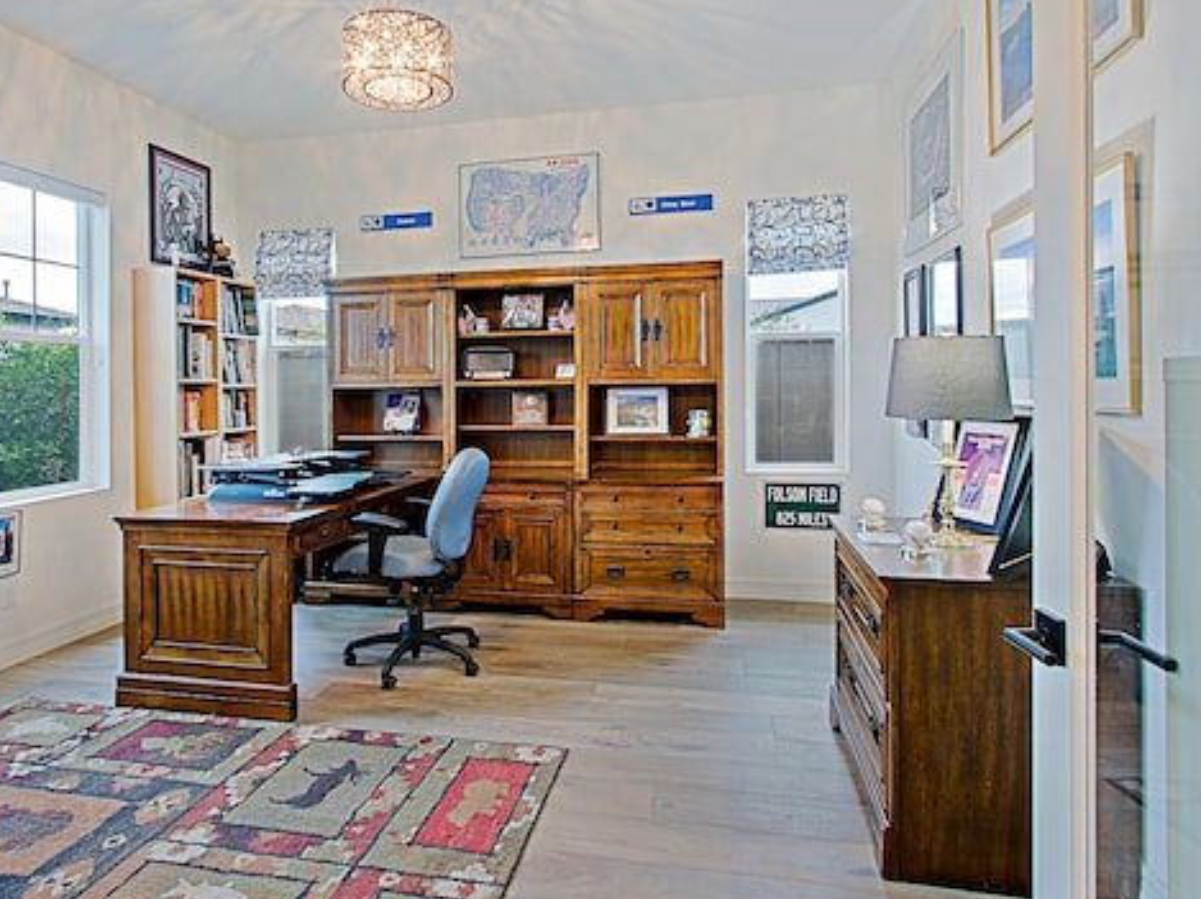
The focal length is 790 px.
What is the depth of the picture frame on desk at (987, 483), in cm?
261.9
